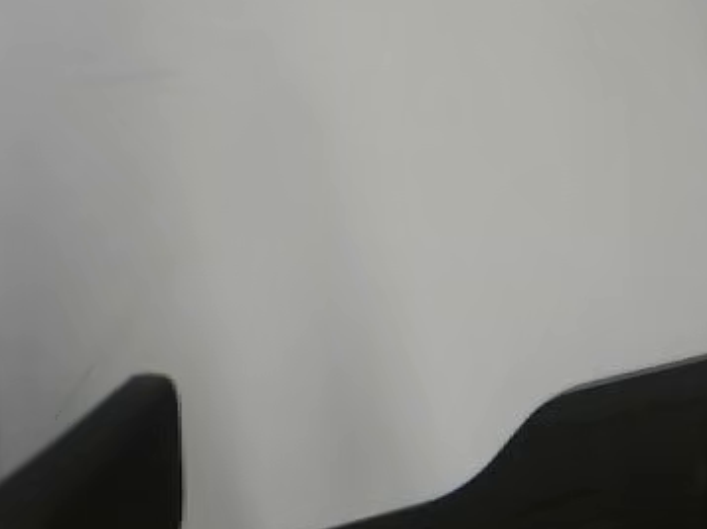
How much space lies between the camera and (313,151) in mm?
368

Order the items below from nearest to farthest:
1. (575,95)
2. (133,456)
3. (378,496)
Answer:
(133,456)
(378,496)
(575,95)

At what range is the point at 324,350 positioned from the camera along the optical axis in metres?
0.342

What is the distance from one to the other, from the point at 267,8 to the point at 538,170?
127 mm

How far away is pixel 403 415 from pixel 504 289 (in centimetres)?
5.8

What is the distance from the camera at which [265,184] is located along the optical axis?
363 millimetres

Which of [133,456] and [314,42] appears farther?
[314,42]

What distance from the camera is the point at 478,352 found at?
0.343m

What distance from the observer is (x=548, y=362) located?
34.2 cm

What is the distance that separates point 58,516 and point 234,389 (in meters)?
0.248

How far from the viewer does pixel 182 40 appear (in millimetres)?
383

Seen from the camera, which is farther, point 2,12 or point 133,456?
point 2,12

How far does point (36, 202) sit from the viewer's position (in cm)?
35.9

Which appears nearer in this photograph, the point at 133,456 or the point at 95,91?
the point at 133,456

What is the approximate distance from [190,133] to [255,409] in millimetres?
107

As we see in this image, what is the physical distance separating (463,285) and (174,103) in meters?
0.130

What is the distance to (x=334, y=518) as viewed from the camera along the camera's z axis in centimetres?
32.4

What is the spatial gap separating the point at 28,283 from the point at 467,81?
0.582ft

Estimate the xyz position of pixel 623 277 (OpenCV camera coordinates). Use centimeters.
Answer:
(9.9, 0.5, 35.3)

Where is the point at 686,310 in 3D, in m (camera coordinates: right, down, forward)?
(0.121, 0.017, 0.349)

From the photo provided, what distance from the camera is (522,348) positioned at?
0.344 meters

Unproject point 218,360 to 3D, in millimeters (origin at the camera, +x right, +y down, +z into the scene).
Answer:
(-46, 32, 340)

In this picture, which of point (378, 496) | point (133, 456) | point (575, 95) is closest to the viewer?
point (133, 456)
